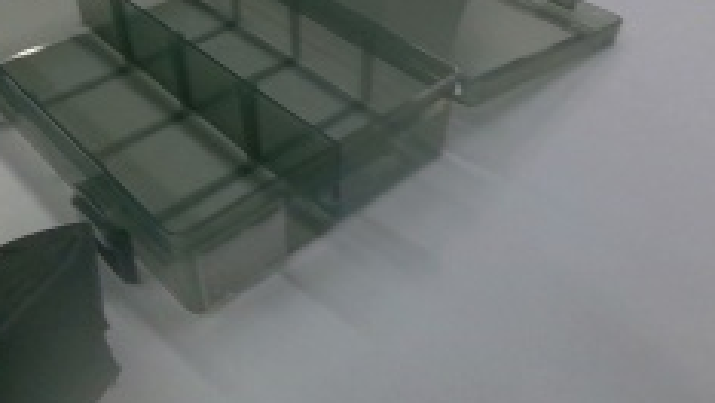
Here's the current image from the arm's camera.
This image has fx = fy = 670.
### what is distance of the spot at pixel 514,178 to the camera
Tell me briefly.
Roughly 0.271 metres from the viewpoint.

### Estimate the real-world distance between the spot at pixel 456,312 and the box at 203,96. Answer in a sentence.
I'd say 0.140 metres.

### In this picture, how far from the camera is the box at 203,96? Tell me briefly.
Roughly 0.280 metres.

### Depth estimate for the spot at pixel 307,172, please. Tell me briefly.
0.218 metres.

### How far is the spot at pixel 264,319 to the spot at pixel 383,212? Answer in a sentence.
They're about 0.065 metres apart.

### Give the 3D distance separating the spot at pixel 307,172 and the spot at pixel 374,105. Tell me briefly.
Estimated: 0.092 metres.

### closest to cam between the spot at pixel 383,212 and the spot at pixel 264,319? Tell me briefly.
The spot at pixel 264,319, I think.

